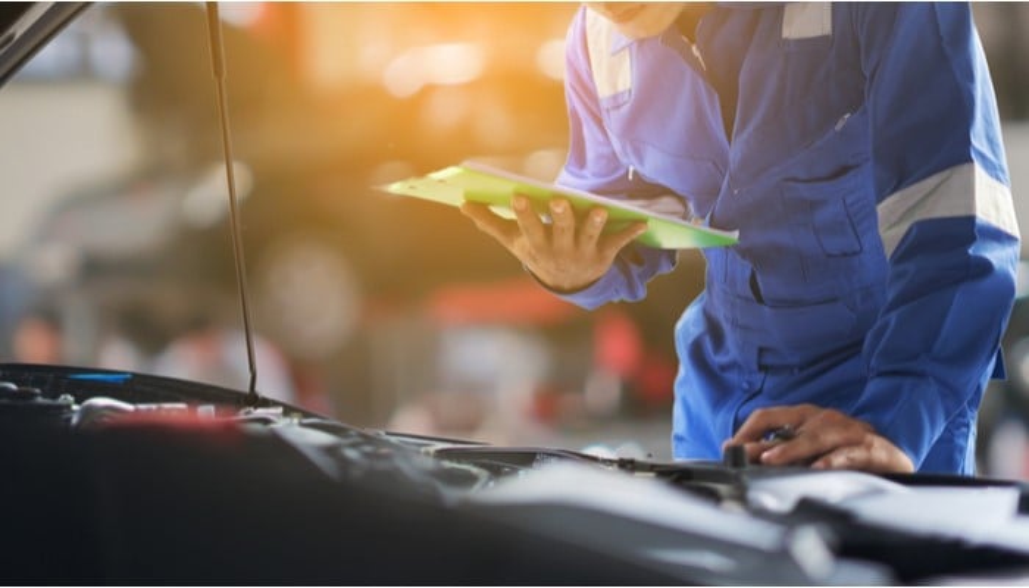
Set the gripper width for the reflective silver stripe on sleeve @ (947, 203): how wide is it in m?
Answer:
For the reflective silver stripe on sleeve @ (947, 203), the width is 0.04 m.
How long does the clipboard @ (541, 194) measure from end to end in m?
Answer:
In real life, the clipboard @ (541, 194) is about 0.32 m long.
